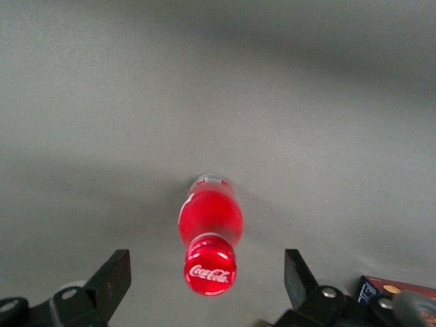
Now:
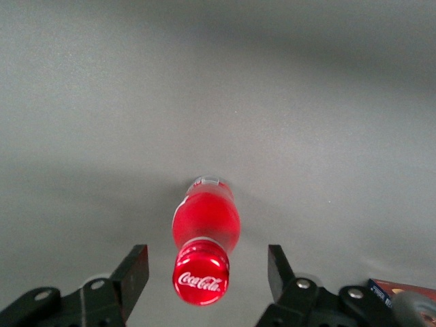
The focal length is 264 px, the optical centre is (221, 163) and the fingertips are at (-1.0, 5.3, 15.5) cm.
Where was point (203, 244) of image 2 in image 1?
[212, 239]
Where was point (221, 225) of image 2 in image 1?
[227, 222]
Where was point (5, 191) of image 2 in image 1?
[11, 184]
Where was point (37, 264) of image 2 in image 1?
[41, 256]
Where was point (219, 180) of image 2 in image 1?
[221, 179]
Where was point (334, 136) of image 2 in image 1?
[333, 138]
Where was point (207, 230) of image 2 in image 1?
[214, 226]
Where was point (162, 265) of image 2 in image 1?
[164, 260]
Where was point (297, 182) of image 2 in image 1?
[296, 182]
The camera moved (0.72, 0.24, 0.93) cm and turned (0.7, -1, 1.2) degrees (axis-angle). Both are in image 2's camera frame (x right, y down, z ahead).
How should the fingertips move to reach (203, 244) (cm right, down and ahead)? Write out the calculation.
Same point in image 1: (212, 239)
Lens distortion: small
With the camera's turn undone = (212, 239) rotated by (-0.7, 1, -1.2) degrees = (218, 243)
Disparity in x = 218 − 203 = 15 px
Pixels from centre = 218 − 221 = -3 px
Depth = (focal length × move right − pixels from centre × move ahead) ÷ disparity = (264 × 0.72 − (-3) × 0.93) ÷ 15 = (190.08 − (-2.79)) ÷ 15 = 192.87 ÷ 15 = 12.9 cm
Right of the camera = (x − centre x) × depth ÷ focal length = (203 − 221) × 12.9 ÷ 264 = -0.9 cm
Down from the camera = (y − centre y) × depth ÷ focal length = (244 − 163) × 12.9 ÷ 264 = 4.0 cm
Offset = (right, down, depth) − fingertips = (-0.9, 4.0, 12.9) − (-1.0, 5.3, 15.5) = (0.1, -1.3, -2.6) cm
Would the fingertips close on that exact spot? maybe
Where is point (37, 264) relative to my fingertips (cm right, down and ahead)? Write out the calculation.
Same point in image 1: (41, 256)
Lens distortion: small
With the camera's turn undone = (41, 256) rotated by (-0.7, 1, -1.2) degrees = (49, 262)
Disparity in x = 49 − 37 = 12 px
Pixels from centre = 49 − 221 = -172 px
Depth = (focal length × move right − pixels from centre × move ahead) ÷ disparity = (264 × 0.72 − (-172) × 0.93) ÷ 12 = (190.08 − (-159.96)) ÷ 12 = 350.04 ÷ 12 = 29.2 cm
Right of the camera ≈ -20.7 cm
Down from the camera ≈ 11.3 cm
Offset = (right, down, depth) − fingertips = (-20.7, 11.3, 29.2) − (-1.0, 5.3, 15.5) = (-19.7, 6.0, 13.7) cm
Would the fingertips close on that exact spot? no
